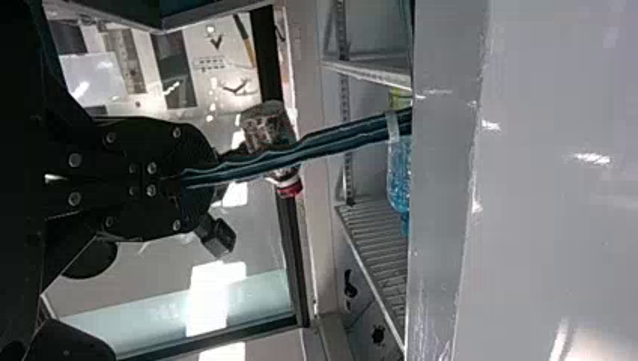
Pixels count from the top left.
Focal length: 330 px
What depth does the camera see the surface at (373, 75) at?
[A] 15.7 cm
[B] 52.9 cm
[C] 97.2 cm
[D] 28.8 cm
D
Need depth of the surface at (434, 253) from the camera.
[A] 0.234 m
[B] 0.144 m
B
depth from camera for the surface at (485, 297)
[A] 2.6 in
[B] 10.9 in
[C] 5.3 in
C
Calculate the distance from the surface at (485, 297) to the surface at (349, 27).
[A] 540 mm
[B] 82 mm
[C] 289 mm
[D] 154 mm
A
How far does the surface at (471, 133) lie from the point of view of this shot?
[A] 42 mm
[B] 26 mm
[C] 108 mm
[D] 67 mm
C
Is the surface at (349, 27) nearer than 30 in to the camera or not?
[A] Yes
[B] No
A
